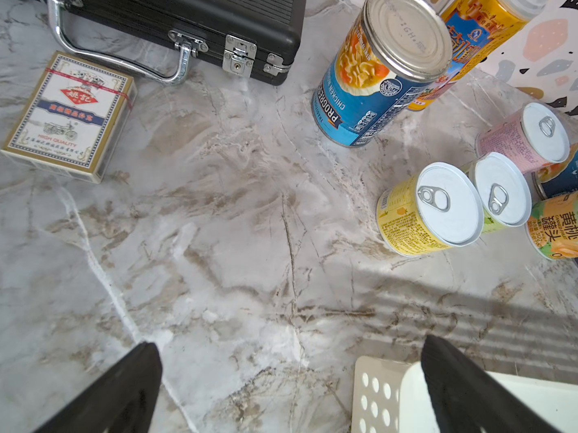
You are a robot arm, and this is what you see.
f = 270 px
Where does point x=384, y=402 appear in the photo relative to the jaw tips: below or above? Point x=384, y=402 appears below the jaw tips in the photo.
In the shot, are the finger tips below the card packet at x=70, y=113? Yes.
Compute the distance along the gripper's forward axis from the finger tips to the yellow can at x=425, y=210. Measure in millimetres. Approximately 146 mm.
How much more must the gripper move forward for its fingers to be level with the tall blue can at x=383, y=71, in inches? Still 6.8 in.
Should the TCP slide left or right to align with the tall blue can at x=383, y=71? It's right for the tall blue can at x=383, y=71.
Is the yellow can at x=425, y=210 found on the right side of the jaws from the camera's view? yes
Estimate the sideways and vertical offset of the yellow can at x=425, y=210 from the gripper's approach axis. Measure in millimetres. In the gripper frame, pointing the fingers straight at the yellow can at x=425, y=210 calls for a shift of 117 mm to the right and 29 mm down.
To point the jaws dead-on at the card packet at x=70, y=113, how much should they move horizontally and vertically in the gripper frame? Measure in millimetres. It's 170 mm to the left and 47 mm up.
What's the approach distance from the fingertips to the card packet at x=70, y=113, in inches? Roughly 6.1 in.
